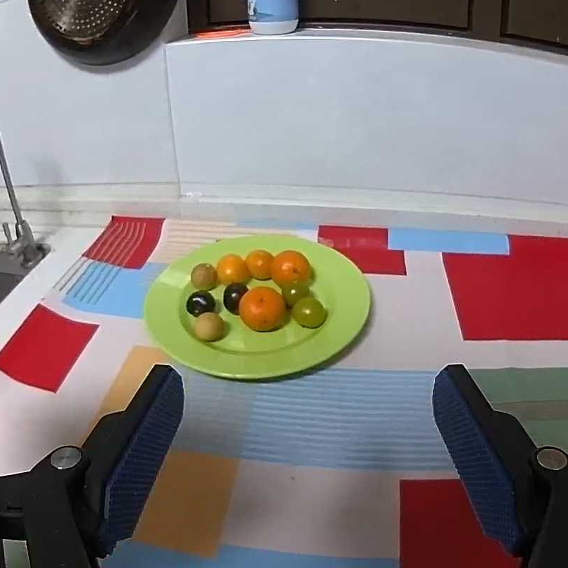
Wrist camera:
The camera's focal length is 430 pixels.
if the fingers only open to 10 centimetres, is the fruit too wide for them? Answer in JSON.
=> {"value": false}
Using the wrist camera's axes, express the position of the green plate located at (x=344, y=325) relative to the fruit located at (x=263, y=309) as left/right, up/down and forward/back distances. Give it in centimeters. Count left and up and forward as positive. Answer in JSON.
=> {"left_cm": -7.1, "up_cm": -1.5, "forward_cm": 0.4}
